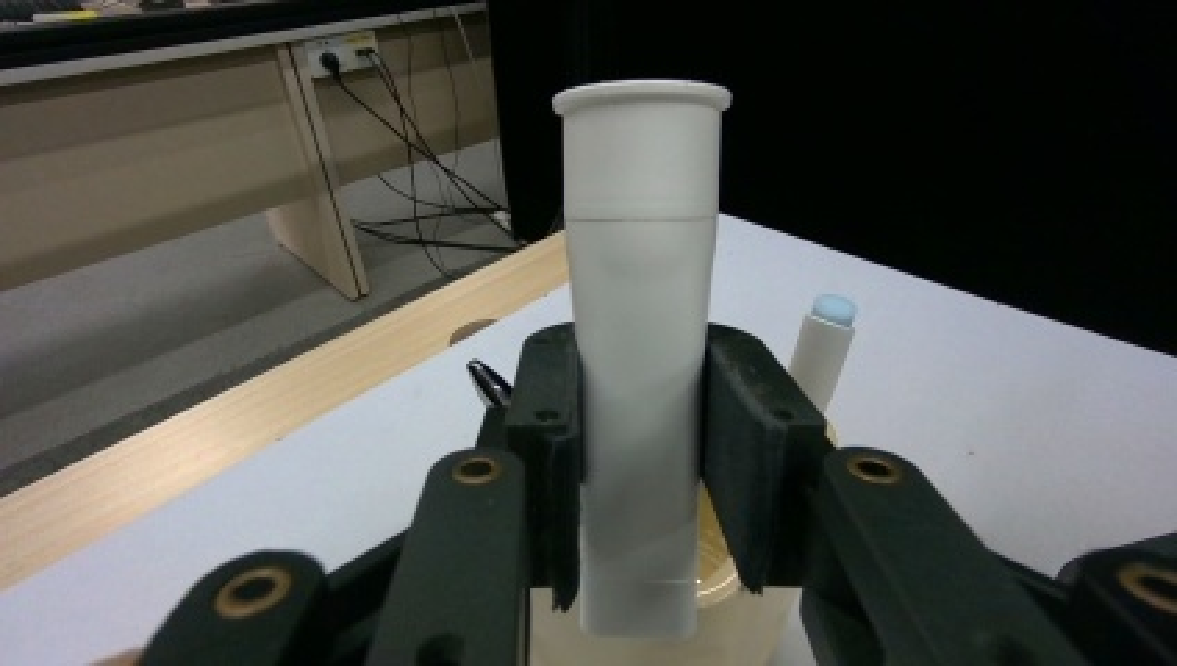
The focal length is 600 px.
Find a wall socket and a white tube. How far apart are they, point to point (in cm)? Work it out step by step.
Wall socket: at (345, 45), depth ~ 144.7 cm
White tube: at (828, 326), depth ~ 14.6 cm
Offset in the image plane ~ 94.8 cm
Depth offset = 144.7 - 14.6 = 130.1 cm
Straight-line distance = sqrt(offset in the image plane**2 + depth offset**2) = sqrt(94.8**2 + 130.1**2) = 161.0 cm
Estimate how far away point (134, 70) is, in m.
1.215
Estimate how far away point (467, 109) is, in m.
1.761
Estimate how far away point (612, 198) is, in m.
0.085
